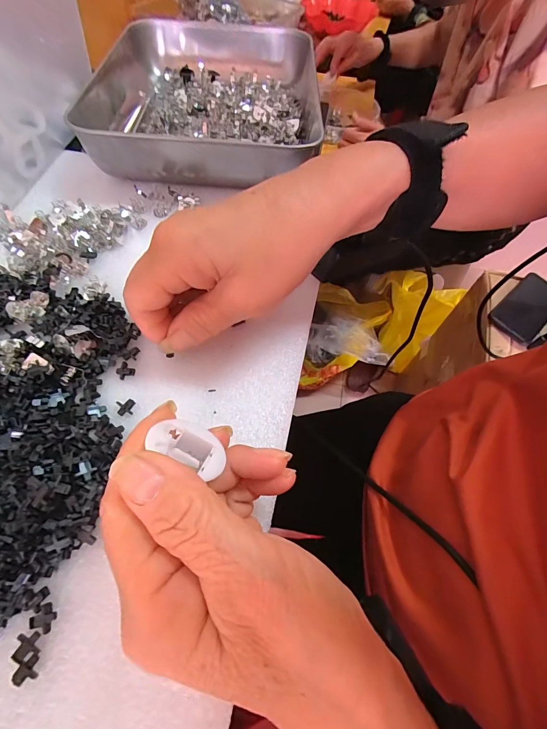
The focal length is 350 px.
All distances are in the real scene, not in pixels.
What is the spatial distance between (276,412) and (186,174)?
216 millimetres

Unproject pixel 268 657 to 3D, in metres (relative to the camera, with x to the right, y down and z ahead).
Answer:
(-0.001, 0.085, 0.100)

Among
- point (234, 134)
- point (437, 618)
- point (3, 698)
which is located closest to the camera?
point (3, 698)

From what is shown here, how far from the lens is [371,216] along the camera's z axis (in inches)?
7.18

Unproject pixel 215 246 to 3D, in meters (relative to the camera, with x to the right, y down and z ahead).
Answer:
(-0.027, -0.054, 0.157)

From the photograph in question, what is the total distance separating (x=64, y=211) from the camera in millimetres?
266

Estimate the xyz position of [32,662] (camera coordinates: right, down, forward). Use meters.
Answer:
(-0.100, 0.124, 0.144)

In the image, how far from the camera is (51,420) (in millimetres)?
184

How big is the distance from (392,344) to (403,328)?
0.068 m

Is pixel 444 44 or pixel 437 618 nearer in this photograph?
pixel 437 618

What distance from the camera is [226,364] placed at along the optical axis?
0.216m

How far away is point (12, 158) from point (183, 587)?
1.087 feet

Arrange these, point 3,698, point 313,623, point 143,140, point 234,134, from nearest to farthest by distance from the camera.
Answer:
1. point 313,623
2. point 3,698
3. point 143,140
4. point 234,134

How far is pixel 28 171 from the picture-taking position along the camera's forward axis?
0.922 feet

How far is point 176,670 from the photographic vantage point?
0.333ft

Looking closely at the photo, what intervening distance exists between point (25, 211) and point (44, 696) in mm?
305

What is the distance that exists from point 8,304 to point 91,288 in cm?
4.8

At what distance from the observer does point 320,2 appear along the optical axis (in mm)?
1093

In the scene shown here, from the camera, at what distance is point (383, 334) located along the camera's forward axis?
1053 mm

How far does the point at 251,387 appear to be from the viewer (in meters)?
0.210

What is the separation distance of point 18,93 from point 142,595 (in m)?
0.383

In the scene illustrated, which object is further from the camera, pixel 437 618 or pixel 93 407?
pixel 437 618

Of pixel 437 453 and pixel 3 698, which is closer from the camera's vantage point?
pixel 3 698
